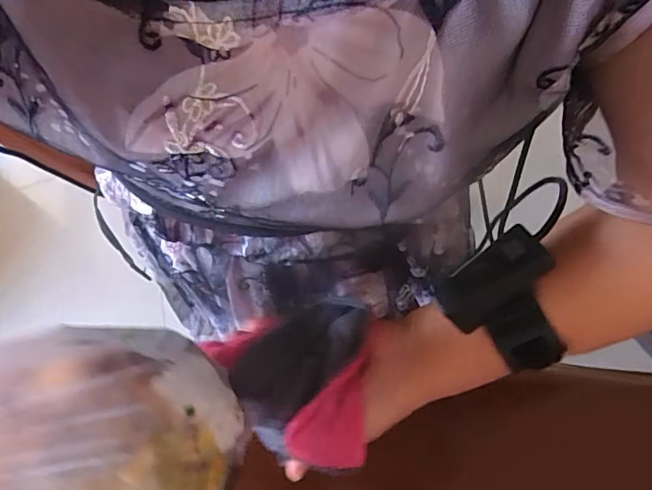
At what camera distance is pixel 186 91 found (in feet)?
0.657

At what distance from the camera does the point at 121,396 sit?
21.6cm

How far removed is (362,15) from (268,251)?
207 millimetres

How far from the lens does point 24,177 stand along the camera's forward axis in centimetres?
189.3

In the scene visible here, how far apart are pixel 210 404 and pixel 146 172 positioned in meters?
0.121

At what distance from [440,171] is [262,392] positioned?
223 mm

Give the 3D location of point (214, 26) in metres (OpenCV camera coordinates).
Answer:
(-0.042, -0.081, 0.188)

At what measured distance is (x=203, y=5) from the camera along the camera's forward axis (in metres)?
0.186

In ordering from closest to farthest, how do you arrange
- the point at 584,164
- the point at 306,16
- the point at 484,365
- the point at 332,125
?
the point at 306,16, the point at 332,125, the point at 584,164, the point at 484,365

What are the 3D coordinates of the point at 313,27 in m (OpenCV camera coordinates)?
(-0.004, -0.074, 0.172)

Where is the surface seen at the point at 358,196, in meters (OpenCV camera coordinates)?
(0.014, -0.021, 0.222)

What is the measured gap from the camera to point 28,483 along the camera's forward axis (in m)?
0.170

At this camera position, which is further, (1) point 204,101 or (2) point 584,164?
(2) point 584,164

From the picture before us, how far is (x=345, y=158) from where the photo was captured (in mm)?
205

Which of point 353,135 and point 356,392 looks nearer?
point 353,135

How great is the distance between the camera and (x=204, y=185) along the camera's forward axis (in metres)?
0.228

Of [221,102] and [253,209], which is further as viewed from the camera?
[253,209]

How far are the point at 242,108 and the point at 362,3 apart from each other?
0.059 m

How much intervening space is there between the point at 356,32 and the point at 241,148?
0.064 metres

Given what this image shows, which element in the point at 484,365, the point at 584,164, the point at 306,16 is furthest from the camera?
the point at 484,365

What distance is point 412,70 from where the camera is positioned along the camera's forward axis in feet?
0.590

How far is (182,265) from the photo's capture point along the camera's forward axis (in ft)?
1.403

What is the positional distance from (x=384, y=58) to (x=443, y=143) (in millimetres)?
41
